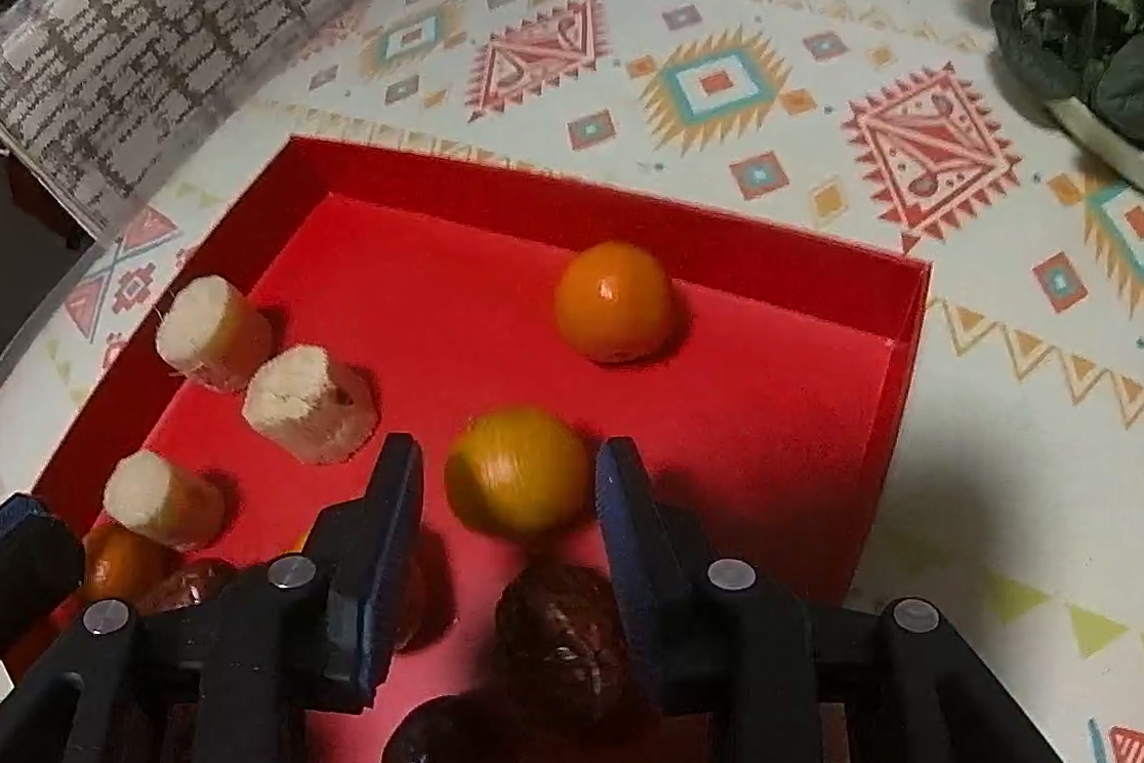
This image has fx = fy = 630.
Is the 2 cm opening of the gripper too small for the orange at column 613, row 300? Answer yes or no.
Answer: Yes.
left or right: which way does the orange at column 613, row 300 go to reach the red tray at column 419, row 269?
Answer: Left.
